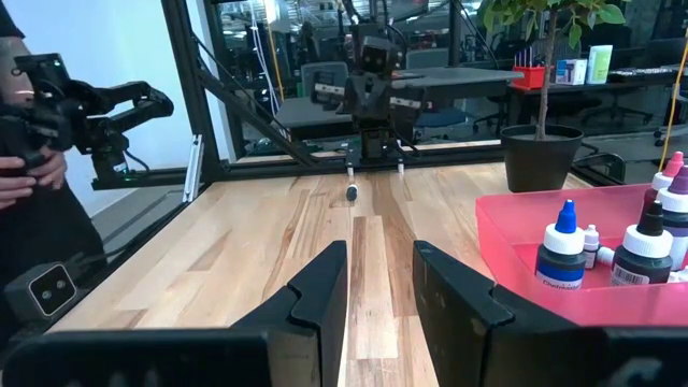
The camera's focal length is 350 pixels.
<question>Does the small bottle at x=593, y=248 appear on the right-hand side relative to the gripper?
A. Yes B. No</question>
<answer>A</answer>
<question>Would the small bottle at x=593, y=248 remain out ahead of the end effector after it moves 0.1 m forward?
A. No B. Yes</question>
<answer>B</answer>
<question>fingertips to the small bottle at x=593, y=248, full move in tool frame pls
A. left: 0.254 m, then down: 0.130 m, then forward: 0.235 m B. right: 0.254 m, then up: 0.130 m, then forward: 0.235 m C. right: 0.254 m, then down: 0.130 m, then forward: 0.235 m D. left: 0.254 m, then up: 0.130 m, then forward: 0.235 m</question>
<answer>C</answer>
